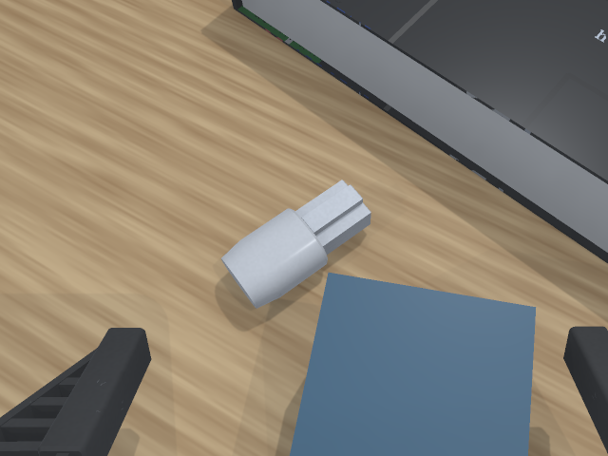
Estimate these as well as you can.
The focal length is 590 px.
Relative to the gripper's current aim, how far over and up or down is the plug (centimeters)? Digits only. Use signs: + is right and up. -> -1.4, 0.6
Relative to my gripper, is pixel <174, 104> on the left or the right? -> left
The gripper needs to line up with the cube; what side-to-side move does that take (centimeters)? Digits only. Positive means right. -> 1.0
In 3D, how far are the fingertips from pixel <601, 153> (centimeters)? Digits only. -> 6.8
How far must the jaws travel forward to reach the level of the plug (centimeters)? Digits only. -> 2.9
